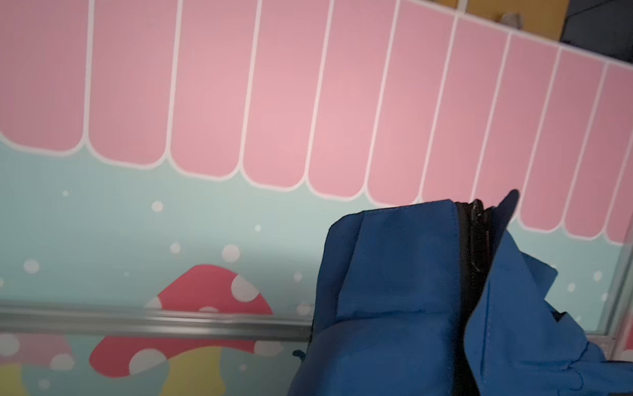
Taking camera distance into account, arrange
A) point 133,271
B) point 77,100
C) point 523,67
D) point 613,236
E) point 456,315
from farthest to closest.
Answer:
point 613,236
point 523,67
point 133,271
point 77,100
point 456,315

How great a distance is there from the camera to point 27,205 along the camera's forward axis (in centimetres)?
47.0

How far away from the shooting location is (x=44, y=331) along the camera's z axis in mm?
461

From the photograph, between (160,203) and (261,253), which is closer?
(160,203)

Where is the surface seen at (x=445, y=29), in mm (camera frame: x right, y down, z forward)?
(207, -251, 583)

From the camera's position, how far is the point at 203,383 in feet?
1.825

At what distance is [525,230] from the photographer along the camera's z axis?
2.198 feet

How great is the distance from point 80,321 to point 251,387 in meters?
0.285

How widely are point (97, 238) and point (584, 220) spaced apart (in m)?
0.878

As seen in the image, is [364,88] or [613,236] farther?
[613,236]

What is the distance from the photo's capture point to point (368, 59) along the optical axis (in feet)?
1.835

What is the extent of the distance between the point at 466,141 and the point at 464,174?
0.053m

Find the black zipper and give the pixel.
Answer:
(476, 242)

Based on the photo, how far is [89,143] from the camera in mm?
480

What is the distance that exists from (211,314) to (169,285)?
0.079 meters

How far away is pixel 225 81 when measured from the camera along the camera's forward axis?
1.682ft

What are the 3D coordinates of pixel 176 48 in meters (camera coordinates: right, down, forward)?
(-0.191, -0.189, 0.491)

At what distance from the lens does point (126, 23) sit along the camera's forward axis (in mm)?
473
